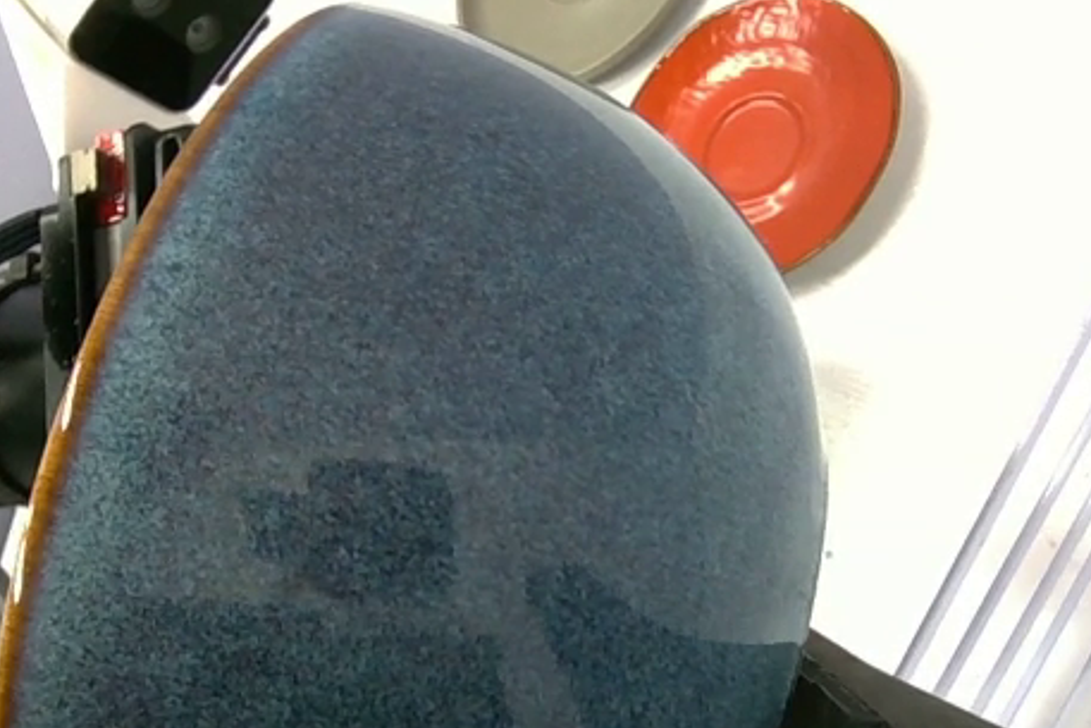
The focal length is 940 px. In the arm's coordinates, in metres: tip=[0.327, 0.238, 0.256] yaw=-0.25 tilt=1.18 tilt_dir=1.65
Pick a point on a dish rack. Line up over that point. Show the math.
Dish rack: at (1075, 624)
Going straight down, the gripper lands at: (898, 638)
Error right in the picture: about 0.055 m
Error up in the picture: about 0.004 m
Picture right, in the arm's axes = (cos(yaw), sin(yaw)) = (cos(-0.25), sin(-0.25)) = (0.969, -0.247)
Picture up, in the arm's axes = (-sin(yaw), cos(yaw)) = (0.247, 0.969)
Move = error right * picture right + error up * picture up = 0.055 * (0.969, -0.247) + 0.004 * (0.247, 0.969) = (0.054, -0.010) m
Goal = tip + move = (0.327, 0.238) + (0.054, -0.010) = (0.381, 0.228) m
Length of the move = sqrt(0.054^2 + (-0.010)^2) = 0.055 m
Already lined up (within 0.02 m)? 0.055 >= 0.02, so no
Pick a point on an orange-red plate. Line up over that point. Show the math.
Orange-red plate: at (779, 96)
Going straight down, the gripper lands at: (898, 638)
Error right in the picture: about -0.024 m
Error up in the picture: about 0.216 m
Picture right, in the arm's axes = (cos(yaw), sin(yaw)) = (cos(-0.25), sin(-0.25)) = (0.969, -0.247)
Picture up, in the arm's axes = (-sin(yaw), cos(yaw)) = (0.247, 0.969)
Move = error right * picture right + error up * picture up = -0.024 * (0.969, -0.247) + 0.216 * (0.247, 0.969) = (0.030, 0.215) m
Goal = tip + move = (0.327, 0.238) + (0.030, 0.215) = (0.357, 0.453) m
Length of the move = sqrt(0.030^2 + 0.215^2) = 0.217 m
Already lined up (within 0.02 m)? 0.217 >= 0.02, so no
